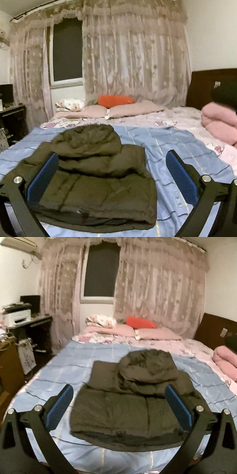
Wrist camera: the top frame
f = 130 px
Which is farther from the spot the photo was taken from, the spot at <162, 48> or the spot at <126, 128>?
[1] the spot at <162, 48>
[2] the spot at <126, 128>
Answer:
1
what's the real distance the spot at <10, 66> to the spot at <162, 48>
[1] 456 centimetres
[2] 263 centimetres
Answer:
2
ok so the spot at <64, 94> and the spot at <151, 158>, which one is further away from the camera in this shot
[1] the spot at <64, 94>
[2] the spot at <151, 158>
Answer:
1
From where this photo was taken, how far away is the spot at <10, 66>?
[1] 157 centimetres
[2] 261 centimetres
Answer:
1
